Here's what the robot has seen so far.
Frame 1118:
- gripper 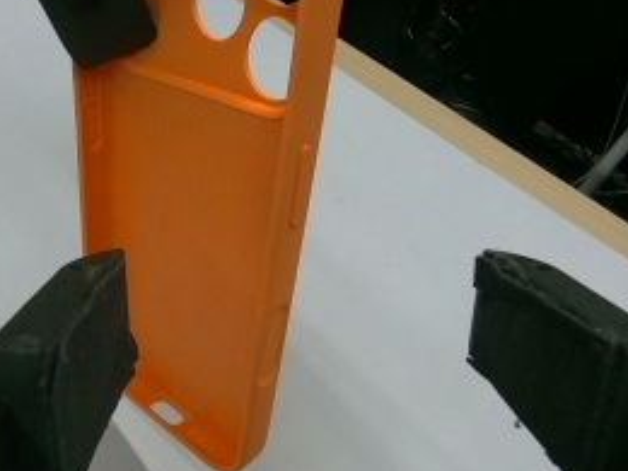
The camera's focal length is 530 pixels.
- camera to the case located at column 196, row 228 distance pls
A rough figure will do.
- Roughly 15 cm.
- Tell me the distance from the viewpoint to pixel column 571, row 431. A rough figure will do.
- Roughly 8 cm.
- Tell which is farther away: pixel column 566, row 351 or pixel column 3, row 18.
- Pixel column 3, row 18.
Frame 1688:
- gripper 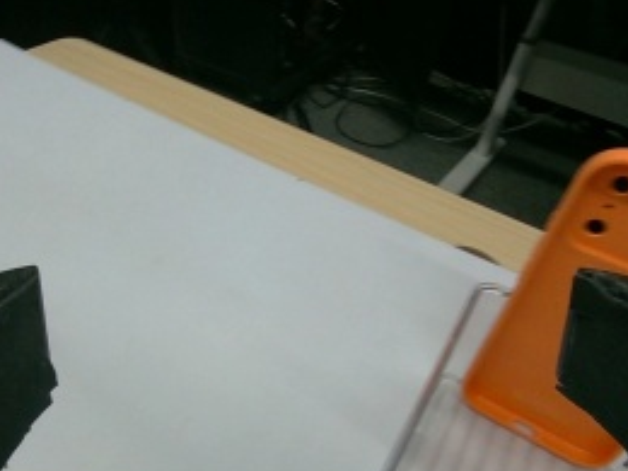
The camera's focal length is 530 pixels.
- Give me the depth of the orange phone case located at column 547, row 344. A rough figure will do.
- Roughly 26 cm.
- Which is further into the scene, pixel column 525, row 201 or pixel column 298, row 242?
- Pixel column 525, row 201.
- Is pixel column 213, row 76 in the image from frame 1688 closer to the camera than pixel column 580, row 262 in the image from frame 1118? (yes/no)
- No.
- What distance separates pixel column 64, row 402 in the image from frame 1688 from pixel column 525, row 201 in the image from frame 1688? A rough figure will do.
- Roughly 155 cm.
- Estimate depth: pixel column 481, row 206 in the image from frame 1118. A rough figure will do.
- Roughly 38 cm.
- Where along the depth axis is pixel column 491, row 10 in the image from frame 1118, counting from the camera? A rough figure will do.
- Roughly 188 cm.
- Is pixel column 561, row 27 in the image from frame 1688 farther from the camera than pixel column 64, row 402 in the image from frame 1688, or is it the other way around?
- Pixel column 561, row 27 in the image from frame 1688.
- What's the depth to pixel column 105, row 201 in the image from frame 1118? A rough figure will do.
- Roughly 16 cm.
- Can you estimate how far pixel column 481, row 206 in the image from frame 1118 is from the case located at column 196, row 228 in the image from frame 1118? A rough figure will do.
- Roughly 27 cm.
